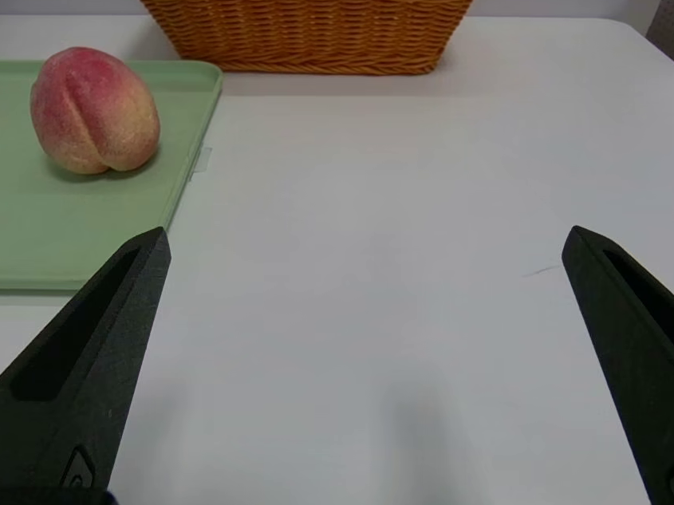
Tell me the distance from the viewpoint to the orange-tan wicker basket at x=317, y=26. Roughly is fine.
Approximately 0.41 meters
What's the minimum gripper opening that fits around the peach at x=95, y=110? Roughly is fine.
Approximately 0.07 meters
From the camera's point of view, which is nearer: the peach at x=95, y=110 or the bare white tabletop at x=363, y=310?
The bare white tabletop
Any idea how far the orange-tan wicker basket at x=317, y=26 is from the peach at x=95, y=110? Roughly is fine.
Approximately 0.20 meters
